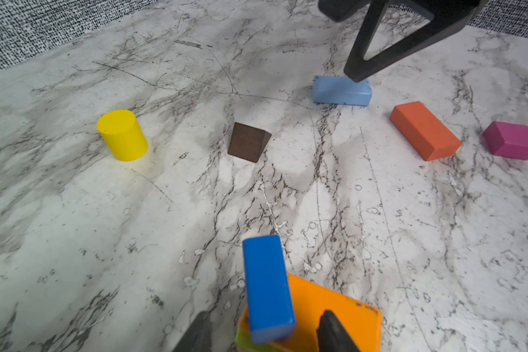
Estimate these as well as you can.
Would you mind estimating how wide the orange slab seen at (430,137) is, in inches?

My estimate is 1.3 inches.

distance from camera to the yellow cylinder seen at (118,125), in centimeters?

20.0 centimeters from the camera.

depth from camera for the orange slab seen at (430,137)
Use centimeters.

Roughly 21.8 centimeters.

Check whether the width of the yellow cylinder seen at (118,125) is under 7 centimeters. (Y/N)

Y

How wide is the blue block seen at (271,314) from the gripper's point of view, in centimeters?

1.4 centimeters, roughly.

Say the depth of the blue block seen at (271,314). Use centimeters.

7.9 centimeters or so.

